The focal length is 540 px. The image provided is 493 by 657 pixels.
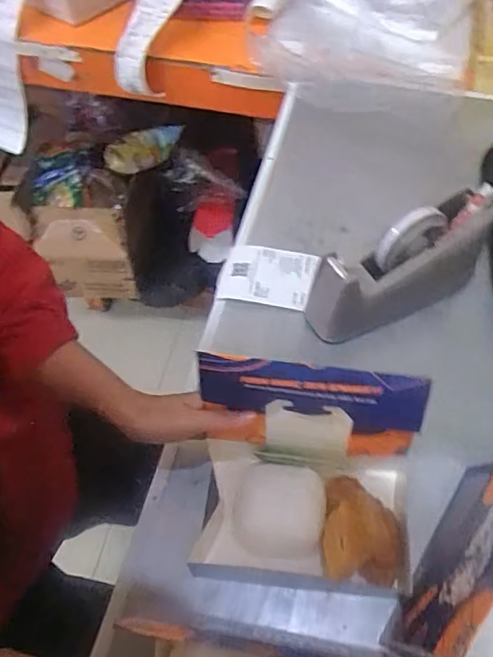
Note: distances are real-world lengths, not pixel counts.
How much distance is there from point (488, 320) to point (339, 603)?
34.5 centimetres

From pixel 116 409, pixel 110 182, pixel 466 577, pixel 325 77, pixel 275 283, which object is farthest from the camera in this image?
pixel 110 182

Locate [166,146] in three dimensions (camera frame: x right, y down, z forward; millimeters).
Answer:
(-194, -441, 1329)

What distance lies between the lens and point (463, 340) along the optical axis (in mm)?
615

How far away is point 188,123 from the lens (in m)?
1.509

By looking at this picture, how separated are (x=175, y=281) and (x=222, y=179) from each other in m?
0.296

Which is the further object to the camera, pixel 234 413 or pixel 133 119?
pixel 133 119

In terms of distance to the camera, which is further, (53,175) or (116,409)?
(53,175)

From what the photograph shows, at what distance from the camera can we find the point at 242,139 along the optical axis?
1.492 metres

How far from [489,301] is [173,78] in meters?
0.608

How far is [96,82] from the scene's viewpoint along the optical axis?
3.006 ft

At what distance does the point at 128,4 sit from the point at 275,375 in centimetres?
78.0

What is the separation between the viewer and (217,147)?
151.9 cm

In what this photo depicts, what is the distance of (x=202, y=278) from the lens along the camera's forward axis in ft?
4.823

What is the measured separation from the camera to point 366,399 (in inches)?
15.60

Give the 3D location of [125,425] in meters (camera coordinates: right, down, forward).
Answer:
(-0.100, 0.080, 0.453)

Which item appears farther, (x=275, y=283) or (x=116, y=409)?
(x=275, y=283)

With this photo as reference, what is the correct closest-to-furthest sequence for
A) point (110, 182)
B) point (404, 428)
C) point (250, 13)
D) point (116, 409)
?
point (404, 428) < point (116, 409) < point (250, 13) < point (110, 182)

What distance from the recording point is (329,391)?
39.9 centimetres

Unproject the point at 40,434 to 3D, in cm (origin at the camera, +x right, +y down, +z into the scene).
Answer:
(-21.6, 11.1, 57.7)

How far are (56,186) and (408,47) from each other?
85.7 centimetres

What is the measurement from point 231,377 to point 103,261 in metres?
0.991

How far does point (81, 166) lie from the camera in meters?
1.341
